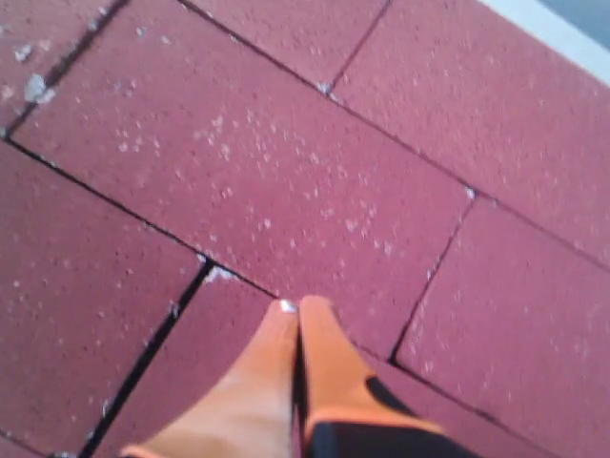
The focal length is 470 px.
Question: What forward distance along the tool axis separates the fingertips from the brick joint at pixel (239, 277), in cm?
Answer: 12.4 centimetres in the pointing direction.

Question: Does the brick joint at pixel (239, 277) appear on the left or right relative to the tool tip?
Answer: Left!

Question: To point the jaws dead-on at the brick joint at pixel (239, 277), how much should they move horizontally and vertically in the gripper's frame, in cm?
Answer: Go 3.3 centimetres to the left and 5.2 centimetres down.

